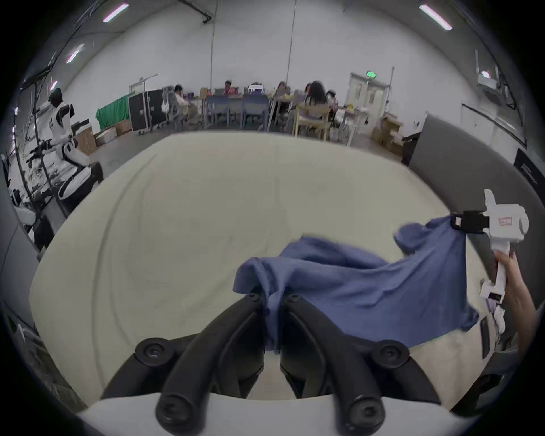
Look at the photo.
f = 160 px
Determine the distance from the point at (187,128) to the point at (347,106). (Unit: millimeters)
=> 3541 mm
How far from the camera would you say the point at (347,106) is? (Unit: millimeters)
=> 2382 mm
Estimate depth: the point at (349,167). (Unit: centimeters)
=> 74.0 cm
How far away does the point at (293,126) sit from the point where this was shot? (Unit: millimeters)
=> 2600 mm
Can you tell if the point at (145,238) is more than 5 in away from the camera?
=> yep
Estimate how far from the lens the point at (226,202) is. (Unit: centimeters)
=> 44.0 cm
